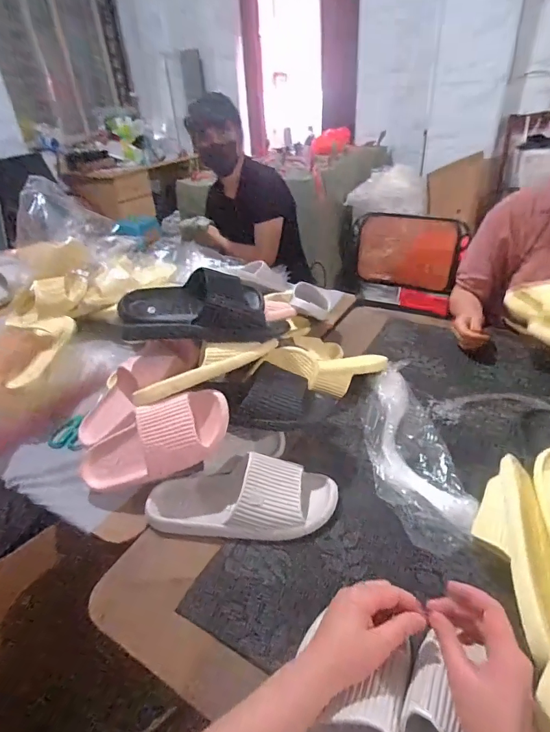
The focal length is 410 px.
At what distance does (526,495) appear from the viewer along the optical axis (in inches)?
21.31

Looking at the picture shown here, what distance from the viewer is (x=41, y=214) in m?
1.074

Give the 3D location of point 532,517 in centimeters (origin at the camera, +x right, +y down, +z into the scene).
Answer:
(33.0, 19.5, 52.6)

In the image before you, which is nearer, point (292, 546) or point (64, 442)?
point (292, 546)

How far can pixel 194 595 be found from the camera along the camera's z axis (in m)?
0.531

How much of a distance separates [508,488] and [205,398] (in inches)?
16.88

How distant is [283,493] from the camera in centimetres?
60.0

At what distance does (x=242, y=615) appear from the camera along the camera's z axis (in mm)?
508

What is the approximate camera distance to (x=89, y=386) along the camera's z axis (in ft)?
3.115

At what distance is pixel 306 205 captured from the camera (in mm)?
2208

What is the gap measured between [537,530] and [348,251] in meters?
2.180

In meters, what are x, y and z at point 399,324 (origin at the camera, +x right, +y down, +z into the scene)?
(0.318, -0.105, 1.052)

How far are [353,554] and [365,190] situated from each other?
8.188 ft

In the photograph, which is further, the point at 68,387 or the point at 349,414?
the point at 68,387

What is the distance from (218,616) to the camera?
50.9 centimetres

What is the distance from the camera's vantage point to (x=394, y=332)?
1.025 m

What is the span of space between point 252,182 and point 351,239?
1179 mm

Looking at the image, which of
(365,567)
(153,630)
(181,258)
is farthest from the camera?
(181,258)

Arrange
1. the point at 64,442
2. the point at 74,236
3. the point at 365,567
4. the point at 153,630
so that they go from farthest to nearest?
the point at 74,236 > the point at 64,442 > the point at 365,567 > the point at 153,630

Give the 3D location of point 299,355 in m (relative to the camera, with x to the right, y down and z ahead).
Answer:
(0.045, -0.018, 0.734)

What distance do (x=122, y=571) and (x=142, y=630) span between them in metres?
0.092

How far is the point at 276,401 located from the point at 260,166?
1063mm

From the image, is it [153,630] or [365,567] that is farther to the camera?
[365,567]
